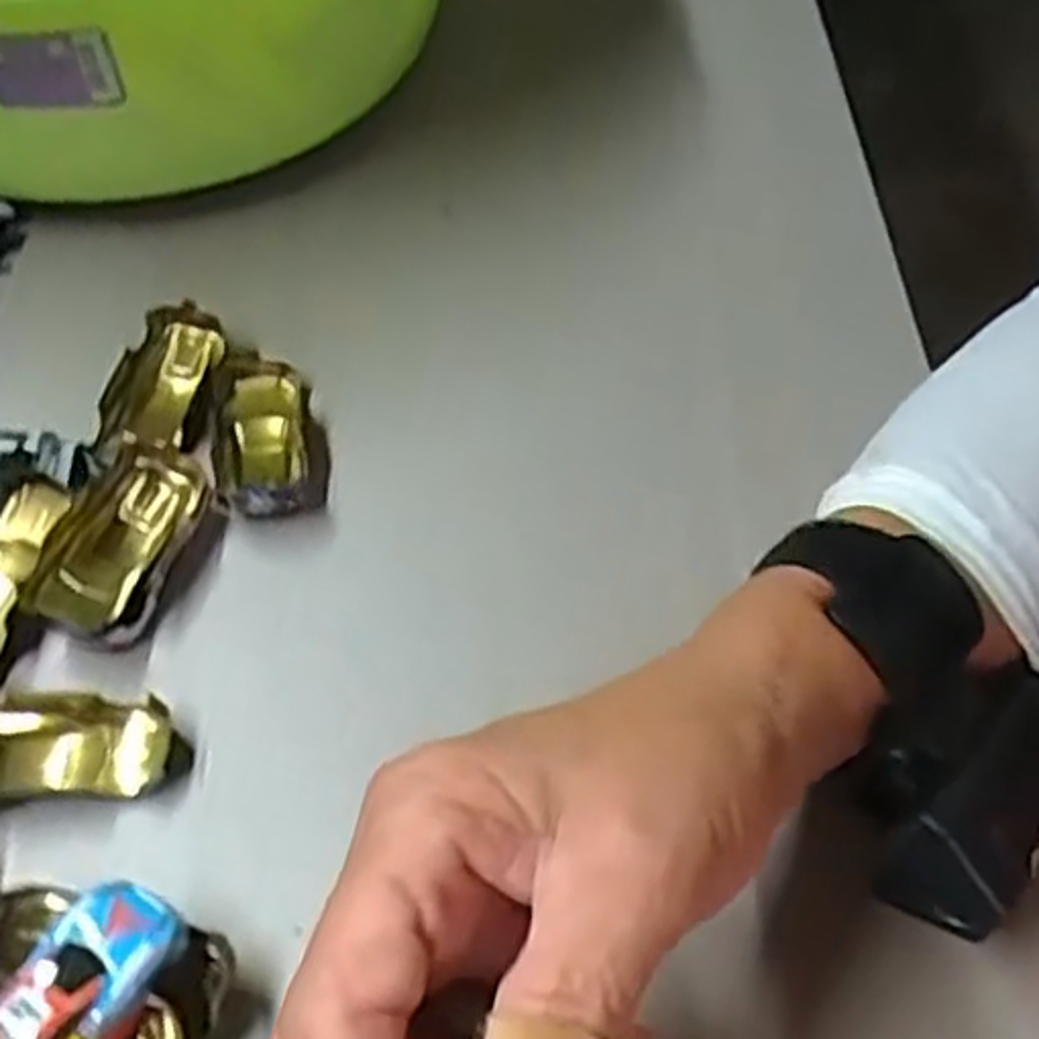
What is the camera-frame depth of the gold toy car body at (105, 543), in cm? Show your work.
Opposite edges: (172, 452), (70, 635)
Actual span parallel to the image plane: about 6.3 cm
Span in pixels = sqrt((172 - 70)^2 + (635 - 452)^2) = 210 px
Focal length: about 1230 px
Depth = focal length * actual span / span in pixels = 1230 * 6.3 / 210 = 36.9 cm
